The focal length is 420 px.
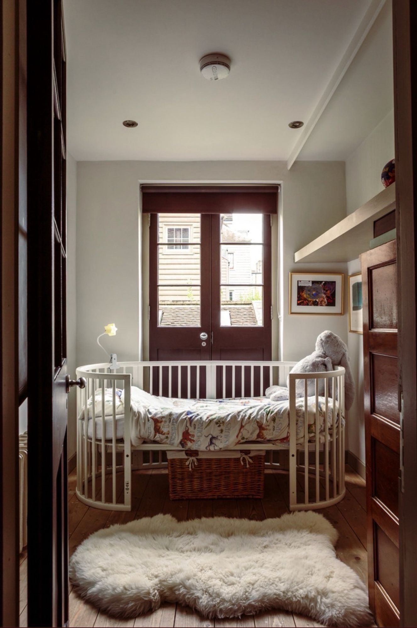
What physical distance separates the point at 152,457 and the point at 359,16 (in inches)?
120

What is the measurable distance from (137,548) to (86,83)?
8.12 ft

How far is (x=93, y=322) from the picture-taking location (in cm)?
352

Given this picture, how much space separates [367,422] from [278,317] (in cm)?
213

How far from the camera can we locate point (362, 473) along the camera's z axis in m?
3.07

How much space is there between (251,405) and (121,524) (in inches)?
42.3

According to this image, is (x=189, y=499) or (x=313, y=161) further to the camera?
(x=313, y=161)

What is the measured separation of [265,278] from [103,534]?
2.39 m

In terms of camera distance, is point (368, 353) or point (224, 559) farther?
point (224, 559)

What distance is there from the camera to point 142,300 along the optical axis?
371 cm

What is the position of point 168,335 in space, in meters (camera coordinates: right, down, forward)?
(-0.35, 0.19, 3.68)

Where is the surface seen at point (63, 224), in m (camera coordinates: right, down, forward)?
(-0.48, -0.30, 1.39)

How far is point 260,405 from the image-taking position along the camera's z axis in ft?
8.85

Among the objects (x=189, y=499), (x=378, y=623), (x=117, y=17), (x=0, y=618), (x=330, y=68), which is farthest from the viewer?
(x=189, y=499)

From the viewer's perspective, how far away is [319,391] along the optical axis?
292 cm

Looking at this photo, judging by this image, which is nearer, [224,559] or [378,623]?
[378,623]

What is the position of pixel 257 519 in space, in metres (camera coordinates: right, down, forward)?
(0.28, 1.18, 2.38)

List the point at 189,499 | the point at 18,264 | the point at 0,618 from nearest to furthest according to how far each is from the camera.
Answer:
the point at 0,618, the point at 18,264, the point at 189,499

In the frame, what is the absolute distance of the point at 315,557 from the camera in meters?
1.92

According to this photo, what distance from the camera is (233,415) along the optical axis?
2613 millimetres

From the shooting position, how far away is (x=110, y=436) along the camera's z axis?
2678mm

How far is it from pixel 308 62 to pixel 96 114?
1.37 m

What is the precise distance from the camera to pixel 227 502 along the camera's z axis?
2641 millimetres
